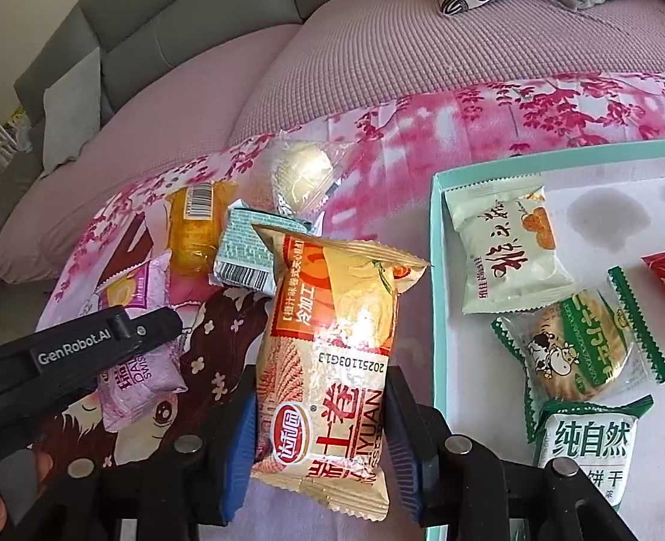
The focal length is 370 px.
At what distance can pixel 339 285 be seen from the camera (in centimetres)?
10.9

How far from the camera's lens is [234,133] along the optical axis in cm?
50.0

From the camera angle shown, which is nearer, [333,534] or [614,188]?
[333,534]

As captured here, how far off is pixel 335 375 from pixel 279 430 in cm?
2.3

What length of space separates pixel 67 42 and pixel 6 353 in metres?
1.57

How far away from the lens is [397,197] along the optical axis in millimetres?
262

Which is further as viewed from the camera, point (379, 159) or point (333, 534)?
point (379, 159)

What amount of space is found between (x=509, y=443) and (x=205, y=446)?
14.0 cm

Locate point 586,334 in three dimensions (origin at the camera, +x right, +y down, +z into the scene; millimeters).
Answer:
(117, 28, 137)

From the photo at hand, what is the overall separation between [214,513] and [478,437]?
0.14 meters

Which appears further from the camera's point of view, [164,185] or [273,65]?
[273,65]

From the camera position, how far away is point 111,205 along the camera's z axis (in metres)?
0.49

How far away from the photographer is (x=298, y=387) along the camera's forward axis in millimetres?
100

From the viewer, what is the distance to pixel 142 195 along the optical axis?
1.470ft

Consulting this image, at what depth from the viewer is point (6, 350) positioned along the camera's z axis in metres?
0.08

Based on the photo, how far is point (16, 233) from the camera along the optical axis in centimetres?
97.2

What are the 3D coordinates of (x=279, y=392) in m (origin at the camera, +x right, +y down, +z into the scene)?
(-0.015, 0.035, 0.100)

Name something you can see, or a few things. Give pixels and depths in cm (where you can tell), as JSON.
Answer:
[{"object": "orange-and-cream swiss-roll packet", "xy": [330, 352], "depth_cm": 10.3}, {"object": "teal-rimmed tray", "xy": [437, 275]}, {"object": "cartoon cow", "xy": [581, 352], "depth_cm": 13.5}, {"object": "pale green packet", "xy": [509, 245], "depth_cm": 18.0}]
